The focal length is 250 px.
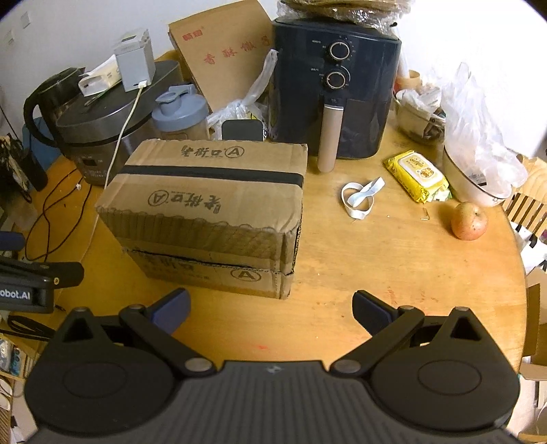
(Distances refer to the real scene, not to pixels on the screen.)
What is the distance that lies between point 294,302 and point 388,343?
290 mm

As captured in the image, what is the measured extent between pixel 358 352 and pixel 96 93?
1.918 ft

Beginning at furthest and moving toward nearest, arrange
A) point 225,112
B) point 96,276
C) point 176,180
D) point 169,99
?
1. point 225,112
2. point 96,276
3. point 169,99
4. point 176,180

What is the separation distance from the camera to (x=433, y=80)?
0.490m

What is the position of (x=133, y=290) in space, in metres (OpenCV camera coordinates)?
(-0.219, 0.095, 0.352)

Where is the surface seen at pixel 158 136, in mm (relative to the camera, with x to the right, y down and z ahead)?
(-210, -173, 412)

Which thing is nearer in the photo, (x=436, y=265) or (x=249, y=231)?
(x=249, y=231)

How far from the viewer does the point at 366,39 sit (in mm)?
300

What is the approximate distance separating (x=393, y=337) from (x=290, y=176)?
0.209 meters

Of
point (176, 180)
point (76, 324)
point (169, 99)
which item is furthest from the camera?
point (169, 99)

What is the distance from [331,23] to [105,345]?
0.490 metres

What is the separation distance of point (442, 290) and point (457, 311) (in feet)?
1.165

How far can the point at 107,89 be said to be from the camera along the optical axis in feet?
1.182

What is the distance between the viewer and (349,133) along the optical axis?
46.0 cm

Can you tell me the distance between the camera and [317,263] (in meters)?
0.383

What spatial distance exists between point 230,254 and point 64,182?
0.596 metres

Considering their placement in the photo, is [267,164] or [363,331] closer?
[267,164]

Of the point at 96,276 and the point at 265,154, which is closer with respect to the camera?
the point at 265,154

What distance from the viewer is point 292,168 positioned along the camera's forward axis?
26.4 centimetres

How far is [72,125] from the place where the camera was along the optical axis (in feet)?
1.017

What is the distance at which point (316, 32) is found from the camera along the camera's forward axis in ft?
1.014

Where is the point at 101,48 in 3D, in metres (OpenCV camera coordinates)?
(-0.747, -0.795, 0.696)

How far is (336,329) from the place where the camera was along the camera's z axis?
12.73 inches
